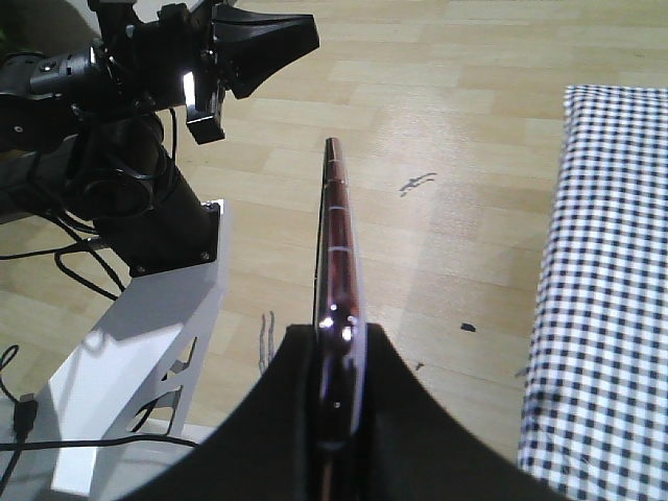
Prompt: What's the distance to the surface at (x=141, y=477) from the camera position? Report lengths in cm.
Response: 52.7 centimetres

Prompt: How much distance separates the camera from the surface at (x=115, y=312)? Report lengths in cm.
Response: 51.9 centimetres

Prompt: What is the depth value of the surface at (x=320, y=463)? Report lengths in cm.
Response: 8.9 centimetres

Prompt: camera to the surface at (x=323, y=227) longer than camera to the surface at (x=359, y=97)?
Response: No

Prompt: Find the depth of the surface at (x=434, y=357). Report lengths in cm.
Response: 125.3 centimetres

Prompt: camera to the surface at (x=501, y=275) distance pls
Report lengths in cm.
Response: 134.2 centimetres

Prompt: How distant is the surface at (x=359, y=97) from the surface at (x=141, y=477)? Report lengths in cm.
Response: 158.1 centimetres

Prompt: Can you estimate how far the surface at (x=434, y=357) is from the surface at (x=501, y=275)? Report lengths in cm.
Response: 28.5 centimetres

